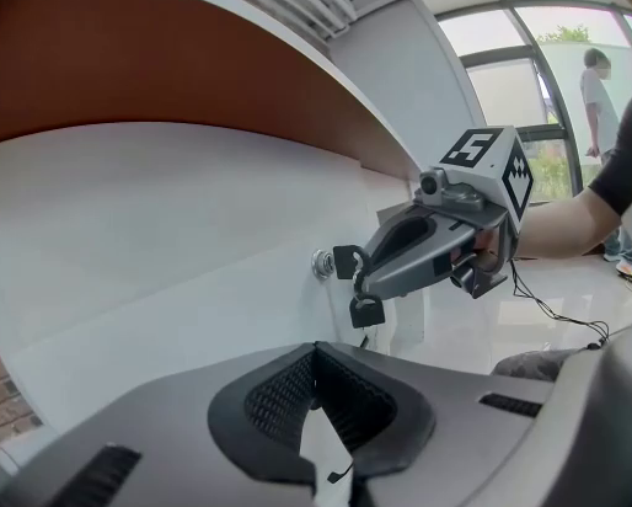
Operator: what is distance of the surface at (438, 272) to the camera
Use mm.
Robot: 133 millimeters
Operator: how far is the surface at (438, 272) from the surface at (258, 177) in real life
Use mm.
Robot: 152 millimeters
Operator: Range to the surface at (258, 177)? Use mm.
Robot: 115 millimeters
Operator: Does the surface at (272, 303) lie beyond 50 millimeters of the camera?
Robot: yes
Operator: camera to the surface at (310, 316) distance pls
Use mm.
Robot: 151 millimeters
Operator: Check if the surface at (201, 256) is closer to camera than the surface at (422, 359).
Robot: yes
